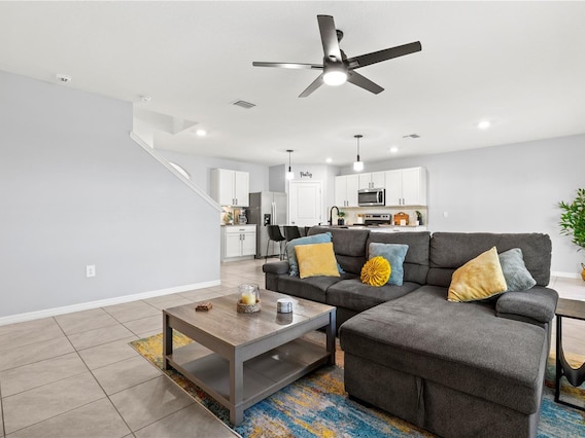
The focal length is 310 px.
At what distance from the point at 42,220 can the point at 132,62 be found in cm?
194

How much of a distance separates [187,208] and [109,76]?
1.91 m

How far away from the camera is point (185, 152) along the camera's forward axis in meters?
7.12

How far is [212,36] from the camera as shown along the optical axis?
2539mm

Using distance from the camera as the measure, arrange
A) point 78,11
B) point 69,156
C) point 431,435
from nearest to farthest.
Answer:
point 431,435 → point 78,11 → point 69,156

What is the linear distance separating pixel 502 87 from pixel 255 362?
147 inches

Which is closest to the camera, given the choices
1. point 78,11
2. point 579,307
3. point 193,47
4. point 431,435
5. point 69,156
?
point 431,435

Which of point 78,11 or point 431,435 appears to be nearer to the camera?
point 431,435

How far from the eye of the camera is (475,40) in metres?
2.48

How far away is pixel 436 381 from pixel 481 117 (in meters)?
4.18

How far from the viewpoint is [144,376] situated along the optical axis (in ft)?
7.18

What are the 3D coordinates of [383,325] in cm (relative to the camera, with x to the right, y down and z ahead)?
(53, 61, 179)

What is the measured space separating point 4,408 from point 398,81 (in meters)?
4.02

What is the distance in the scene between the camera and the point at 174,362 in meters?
2.21

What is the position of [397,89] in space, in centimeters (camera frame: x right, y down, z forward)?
(118, -146, 350)

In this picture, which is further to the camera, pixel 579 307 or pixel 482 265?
pixel 482 265

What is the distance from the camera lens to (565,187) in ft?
17.6

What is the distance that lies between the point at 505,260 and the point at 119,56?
368 cm

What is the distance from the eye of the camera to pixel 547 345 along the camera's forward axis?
1.88 metres

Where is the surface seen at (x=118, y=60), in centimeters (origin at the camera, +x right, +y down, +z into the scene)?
(-160, -147, 296)

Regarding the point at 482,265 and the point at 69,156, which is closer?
the point at 482,265

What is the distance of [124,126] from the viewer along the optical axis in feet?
13.1

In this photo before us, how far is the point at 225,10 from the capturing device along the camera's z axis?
7.26 feet
